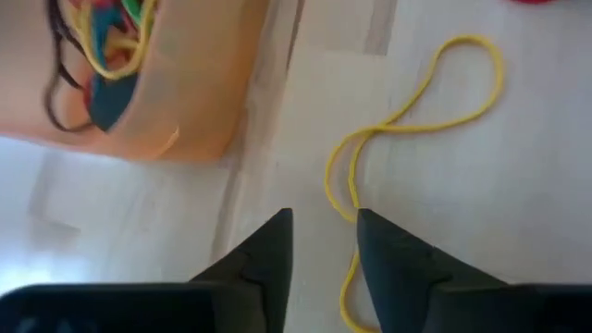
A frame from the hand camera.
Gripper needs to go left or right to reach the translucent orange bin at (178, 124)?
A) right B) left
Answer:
B) left
